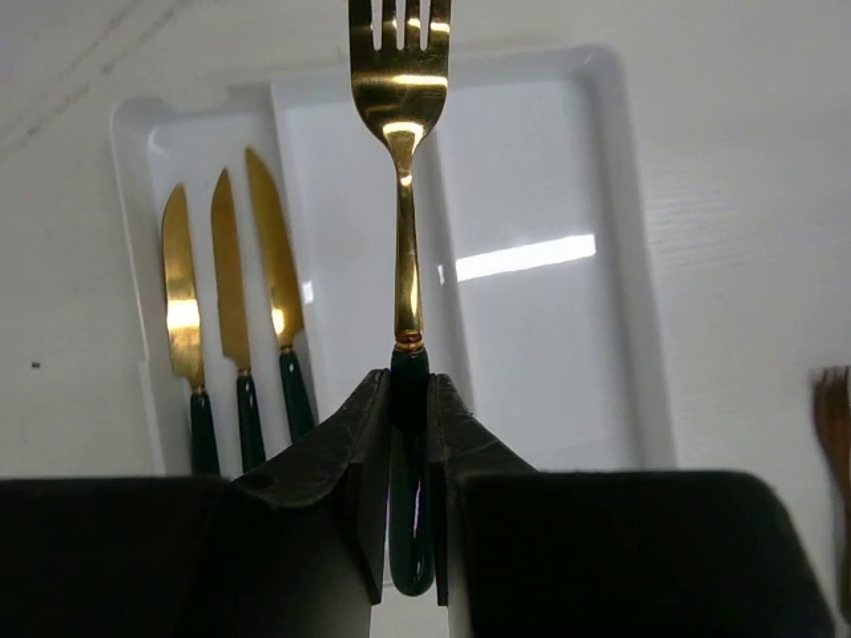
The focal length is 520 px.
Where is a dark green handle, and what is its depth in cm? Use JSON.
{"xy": [412, 552], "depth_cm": 13.5}
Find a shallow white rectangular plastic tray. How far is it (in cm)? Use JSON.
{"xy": [539, 302], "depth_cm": 30.5}
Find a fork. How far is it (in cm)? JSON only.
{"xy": [400, 85], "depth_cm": 13.3}
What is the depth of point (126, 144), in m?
0.287
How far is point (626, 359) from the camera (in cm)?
31.1
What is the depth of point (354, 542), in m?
0.078
